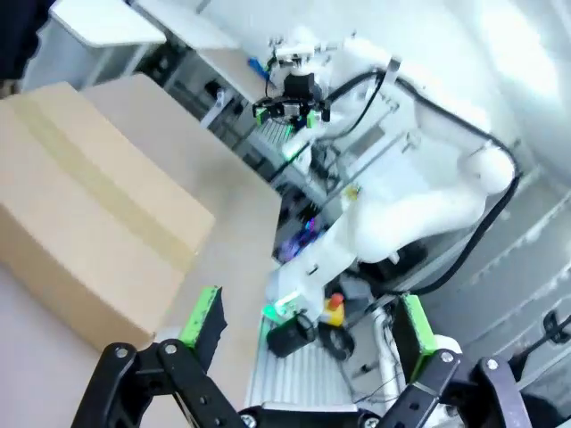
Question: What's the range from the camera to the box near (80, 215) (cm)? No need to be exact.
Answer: 31 cm.

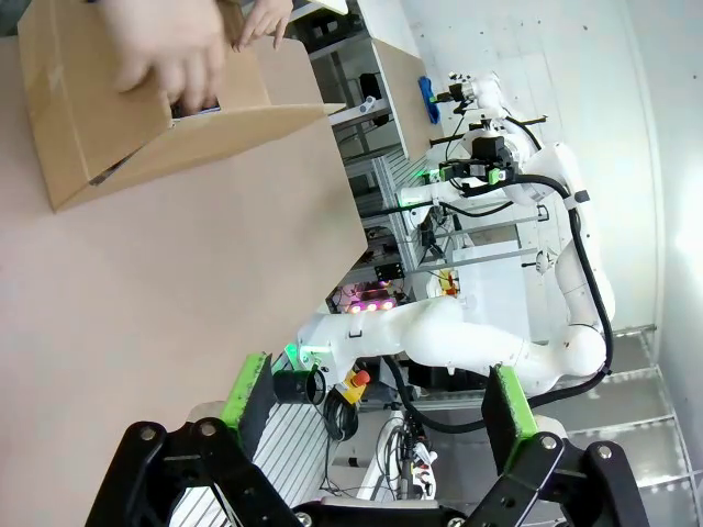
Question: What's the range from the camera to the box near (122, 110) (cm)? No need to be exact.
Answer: 27 cm.

